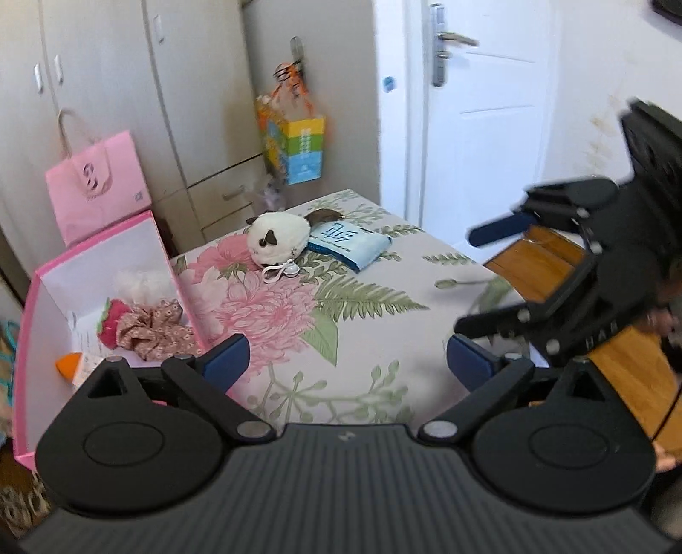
Guess how far the tablecloth seen at (x=362, y=307) is from the lens.
365 millimeters
The white plush toy seen at (x=277, y=242) and the scrunchie seen at (x=149, y=328): which of them is farther from the lens?
The white plush toy
For the pink box seen at (x=91, y=255) and the surface at (x=127, y=414), which is farther from the camera?
The pink box seen at (x=91, y=255)
